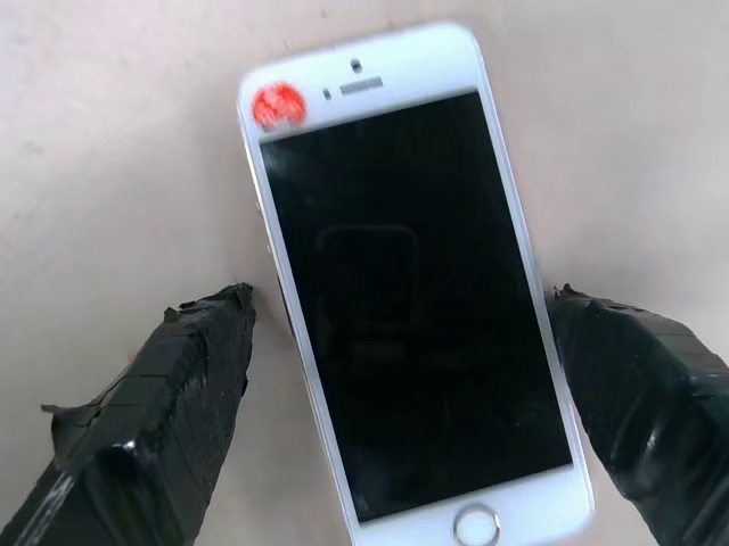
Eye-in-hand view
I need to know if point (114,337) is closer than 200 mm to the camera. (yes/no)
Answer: yes
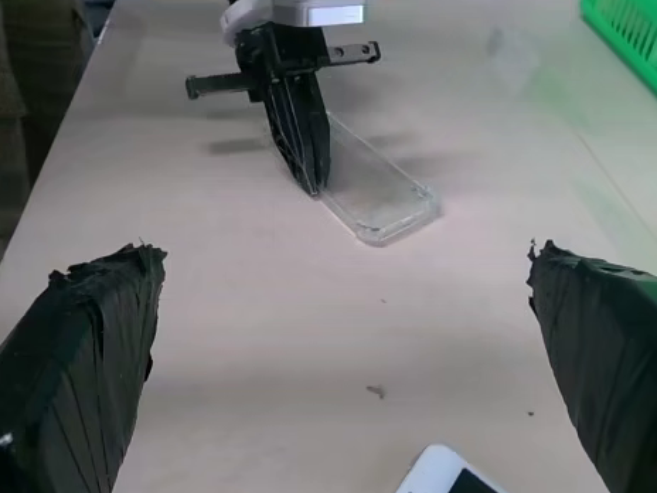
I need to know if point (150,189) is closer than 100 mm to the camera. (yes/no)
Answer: no
